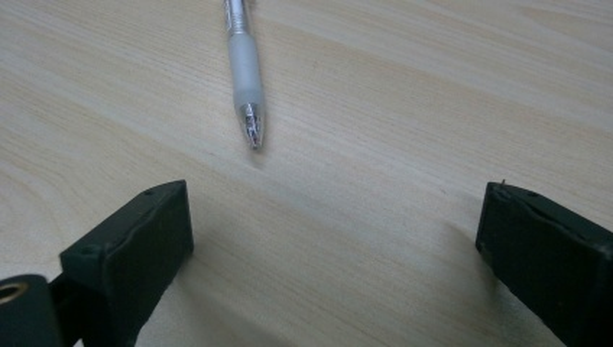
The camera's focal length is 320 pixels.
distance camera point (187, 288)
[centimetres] 9.6
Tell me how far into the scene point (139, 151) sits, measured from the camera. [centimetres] 11.8
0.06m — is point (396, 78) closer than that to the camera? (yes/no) No
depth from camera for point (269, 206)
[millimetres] 108
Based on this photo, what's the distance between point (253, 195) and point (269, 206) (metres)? 0.007
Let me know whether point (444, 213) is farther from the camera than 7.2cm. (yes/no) Yes
